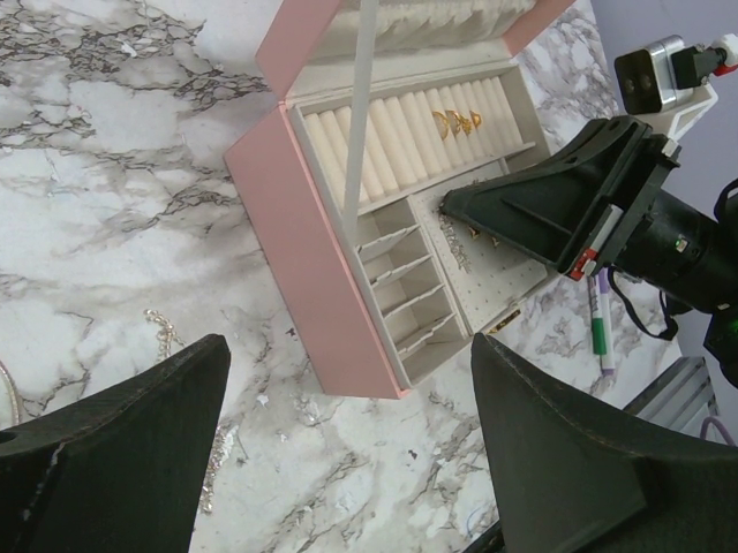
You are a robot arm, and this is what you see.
Which vertical edge of the picture, left or right, is nearest to the marble near x=67, y=108? -> Left
If this photo were mirrored side-to-side, on which side of centre would the marble near x=67, y=108 be: left or right? -> Right
